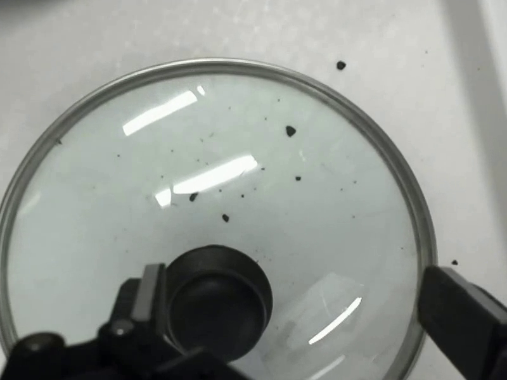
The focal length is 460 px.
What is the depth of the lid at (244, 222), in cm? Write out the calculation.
Physical span ≈ 24.9 cm
Edge pixels: (10, 187), (434, 251)
Span in pixels = √((434 − 10)² + (251 − 187)²) = 429 px
Distance = focal length × physical span ÷ span in pixels = 460 × 24.9 ÷ 429 = 26.7 cm
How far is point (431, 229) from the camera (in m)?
0.27
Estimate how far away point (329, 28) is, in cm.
25.9
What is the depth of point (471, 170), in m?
0.27
